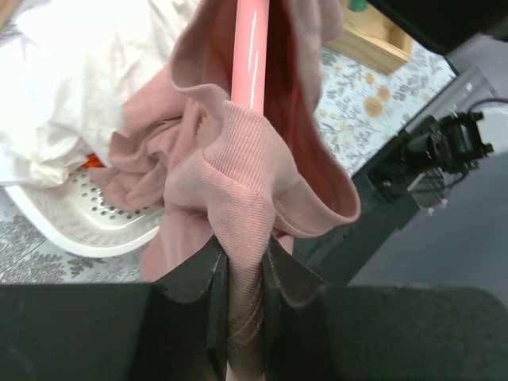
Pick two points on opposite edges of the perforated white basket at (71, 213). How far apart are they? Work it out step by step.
Physical size ≈ 13.3 cm
Edge pixels: (26, 186), (142, 243)
Size in the image = √((142 − 26)² + (243 − 186)²) = 129 px
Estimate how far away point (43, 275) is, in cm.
37.0
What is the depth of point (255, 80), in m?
0.105
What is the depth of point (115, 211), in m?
0.400
